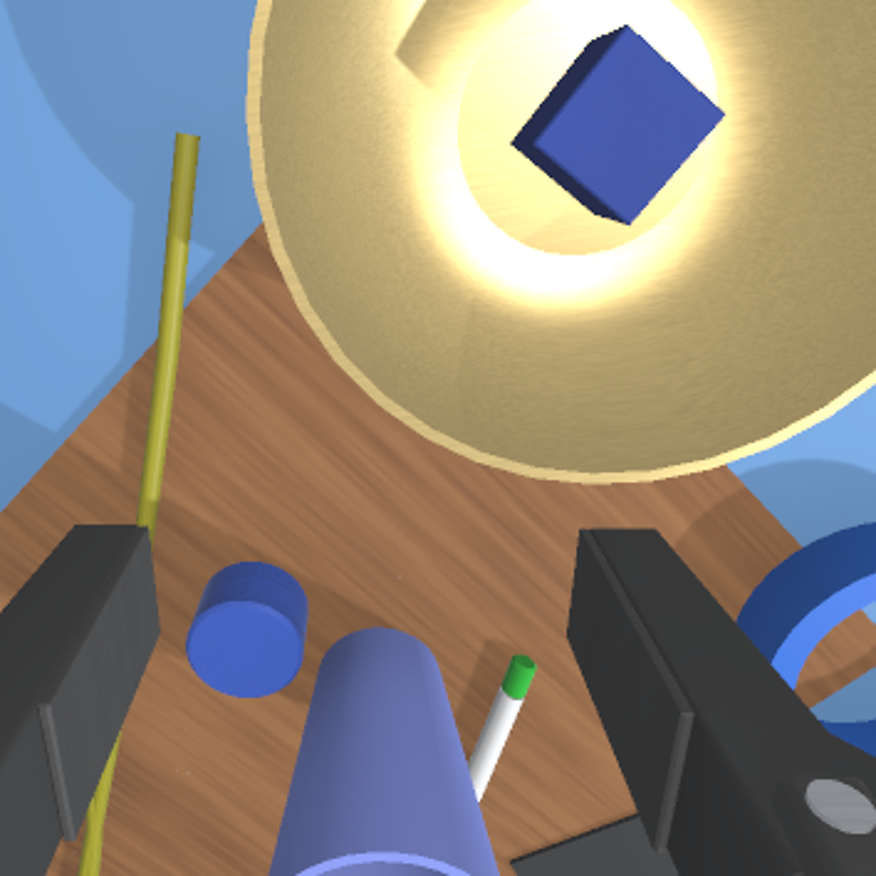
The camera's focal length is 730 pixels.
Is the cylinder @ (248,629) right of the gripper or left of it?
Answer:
left
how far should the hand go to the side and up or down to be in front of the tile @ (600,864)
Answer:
right by 10.0 centimeters, down by 22.1 centimeters
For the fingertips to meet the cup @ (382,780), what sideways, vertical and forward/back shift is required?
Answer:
right by 0.6 centimeters, down by 9.9 centimeters, forward by 5.7 centimeters
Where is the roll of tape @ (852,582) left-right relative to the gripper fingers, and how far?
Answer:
right by 15.3 centimeters
